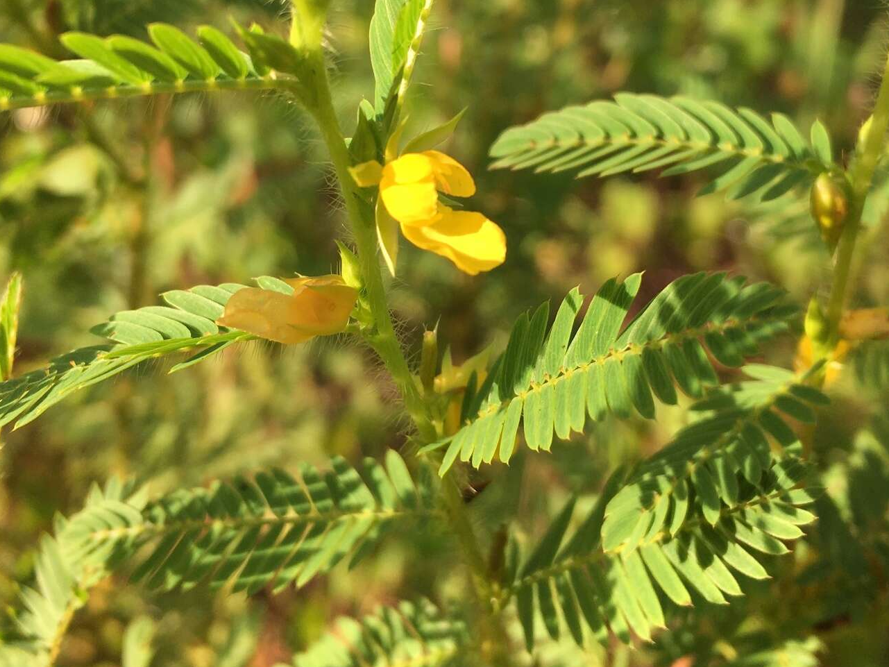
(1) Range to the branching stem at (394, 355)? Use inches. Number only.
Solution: 5.3
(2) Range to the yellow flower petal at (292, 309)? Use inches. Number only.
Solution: 4.9
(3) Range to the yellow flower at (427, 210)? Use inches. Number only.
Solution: 4.9
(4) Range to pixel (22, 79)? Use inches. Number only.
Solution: 4.5
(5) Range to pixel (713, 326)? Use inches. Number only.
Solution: 5.5
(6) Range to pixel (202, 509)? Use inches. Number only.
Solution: 6.2
